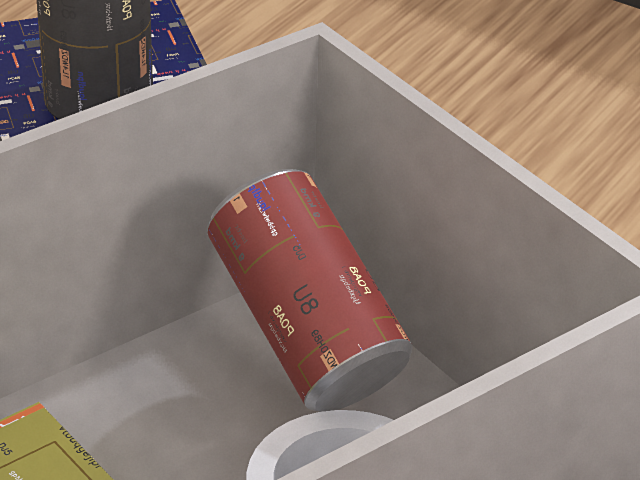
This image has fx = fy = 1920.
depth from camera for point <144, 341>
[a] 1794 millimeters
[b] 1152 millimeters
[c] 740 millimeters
[b] 1152 millimeters
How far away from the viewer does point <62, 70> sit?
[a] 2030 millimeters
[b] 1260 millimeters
[b] 1260 millimeters
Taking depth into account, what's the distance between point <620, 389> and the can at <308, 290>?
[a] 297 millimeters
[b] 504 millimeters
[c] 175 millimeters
[c] 175 millimeters
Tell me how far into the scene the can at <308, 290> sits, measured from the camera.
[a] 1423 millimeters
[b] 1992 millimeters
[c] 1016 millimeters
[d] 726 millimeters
[c] 1016 millimeters
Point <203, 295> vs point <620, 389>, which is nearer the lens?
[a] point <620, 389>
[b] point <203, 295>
[a] point <620, 389>
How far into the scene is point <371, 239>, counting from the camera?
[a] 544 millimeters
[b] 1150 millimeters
[b] 1150 millimeters
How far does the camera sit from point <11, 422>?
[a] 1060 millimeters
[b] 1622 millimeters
[a] 1060 millimeters
